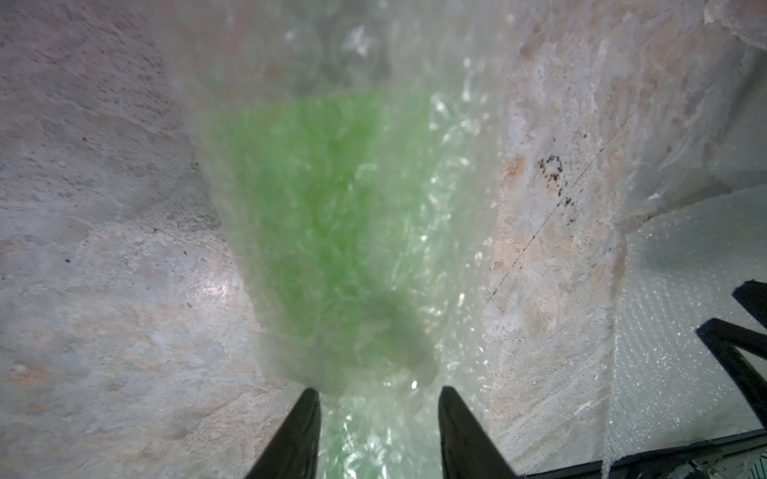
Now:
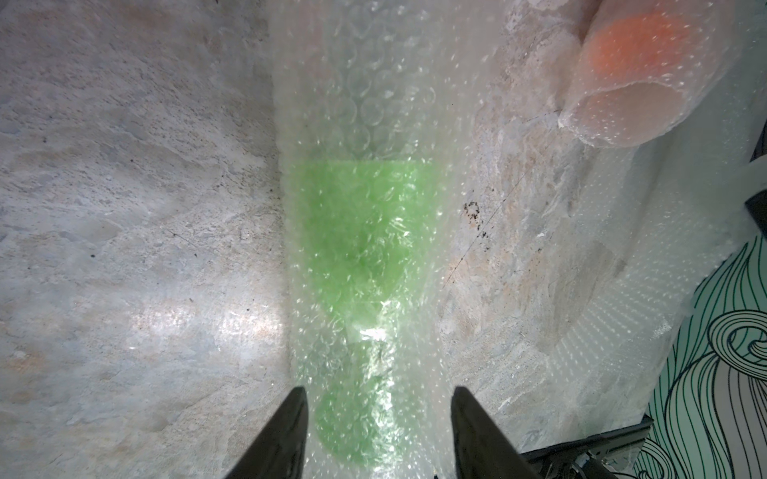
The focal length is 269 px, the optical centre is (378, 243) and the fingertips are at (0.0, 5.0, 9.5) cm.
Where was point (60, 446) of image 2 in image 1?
[85, 453]
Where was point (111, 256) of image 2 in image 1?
[88, 260]
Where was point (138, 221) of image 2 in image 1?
[109, 216]
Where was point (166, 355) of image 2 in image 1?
[173, 364]
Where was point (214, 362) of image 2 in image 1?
[226, 370]
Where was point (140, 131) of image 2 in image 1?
[85, 97]
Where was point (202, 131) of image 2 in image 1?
[165, 88]
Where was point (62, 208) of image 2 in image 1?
[19, 207]
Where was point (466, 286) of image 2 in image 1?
[538, 272]
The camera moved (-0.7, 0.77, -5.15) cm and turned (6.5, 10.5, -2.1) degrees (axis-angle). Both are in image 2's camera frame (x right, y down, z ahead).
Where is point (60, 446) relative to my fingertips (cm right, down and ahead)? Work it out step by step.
Match in image 1: (85, 453)
Lens distortion: small
With the camera's turn undone = (85, 453) rotated by (-6.5, -10.5, 2.1) degrees = (-118, 568)
Parallax in x = -118 - 60 = -178 px
Pixels from centre = -118 - 378 = -496 px
Depth = (focal length · move right - pixels from centre · move ahead) / parallax = (269 · (-0.7) - (-496) · (-5.15)) / (-178) = (-188.3 - 2554.4) / (-178) = -2742.7 / (-178) = 15.4 cm
Right of the camera ≈ -18.3 cm
Down from the camera ≈ 11.0 cm
From the fingertips = (right, down, depth) - fingertips = (-18.3, 11.0, 15.4) - (0.0, 5.0, 9.5) = (-18.3, 6.0, 5.9) cm
Between the fingers? no
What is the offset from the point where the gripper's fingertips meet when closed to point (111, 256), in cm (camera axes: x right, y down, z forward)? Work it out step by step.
Match in image 1: (88, 260)
Lens distortion: small
With the camera's turn undone = (88, 260) rotated by (-6.5, -10.5, 2.1) degrees = (-54, 285)
Parallax in x = -54 - 111 = -165 px
Pixels from centre = -54 - 378 = -432 px
Depth = (focal length · move right - pixels from centre · move ahead) / parallax = (269 · (-0.7) - (-432) · (-5.15)) / (-165) = (-188.3 - 2224.8) / (-165) = -2413.1 / (-165) = 14.6 cm
Right of the camera = (x - centre x) · depth / focal length = (111 - 378) · 14.6 / 269 = -14.5 cm
Down from the camera = (y - centre y) · depth / focal length = (256 - 243) · 14.6 / 269 = 0.7 cm
From the fingertips = (right, down, depth) - fingertips = (-14.5, 0.7, 14.6) - (0.0, 5.0, 9.5) = (-14.5, -4.3, 5.1) cm
Between the fingers? no
